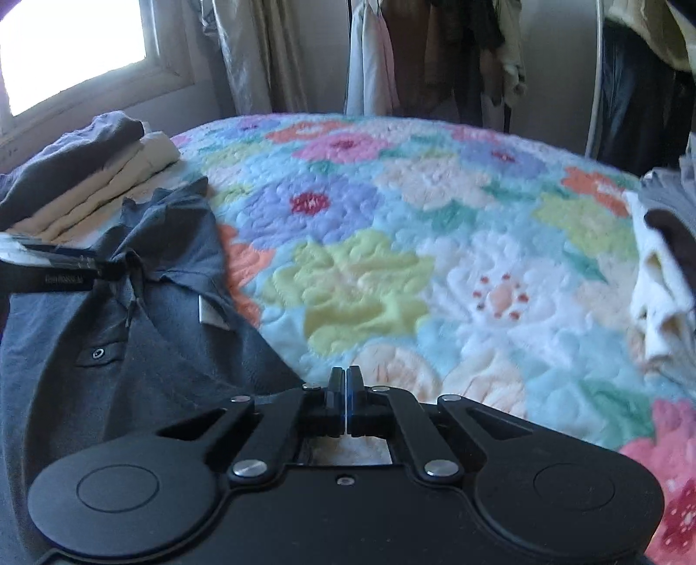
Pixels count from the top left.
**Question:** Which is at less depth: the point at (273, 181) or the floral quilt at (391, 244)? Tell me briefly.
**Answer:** The floral quilt at (391, 244) is closer.

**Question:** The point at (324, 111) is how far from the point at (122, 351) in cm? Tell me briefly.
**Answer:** That's roughly 148.2 cm.

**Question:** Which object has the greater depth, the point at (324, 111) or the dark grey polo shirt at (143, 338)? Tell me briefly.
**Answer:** The point at (324, 111) is the more distant one.

